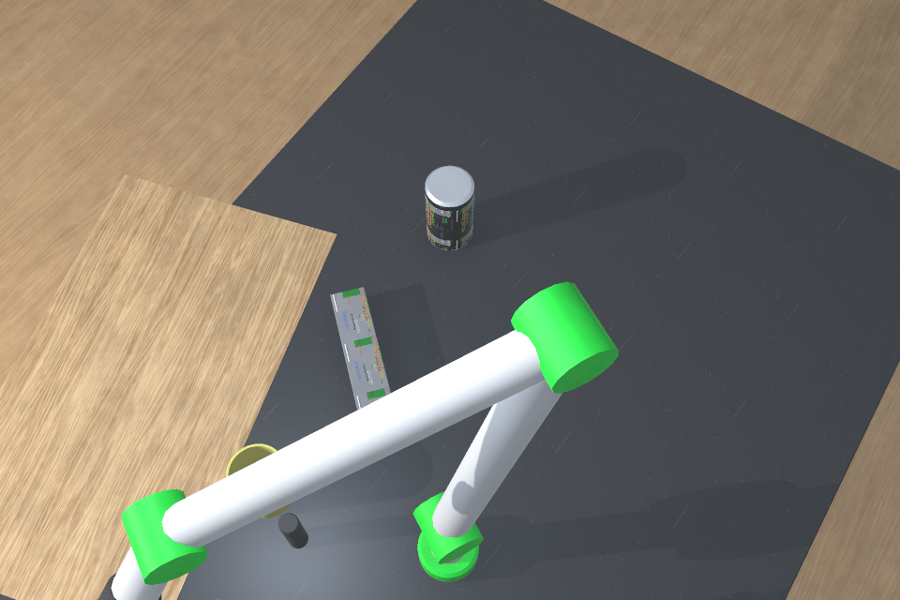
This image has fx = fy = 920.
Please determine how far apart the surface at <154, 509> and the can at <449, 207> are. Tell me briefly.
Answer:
Around 1.9ft.
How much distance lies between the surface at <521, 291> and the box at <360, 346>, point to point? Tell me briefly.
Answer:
About 0.8ft, straight-line.
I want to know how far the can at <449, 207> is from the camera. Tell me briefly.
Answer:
Approximately 4.0ft.
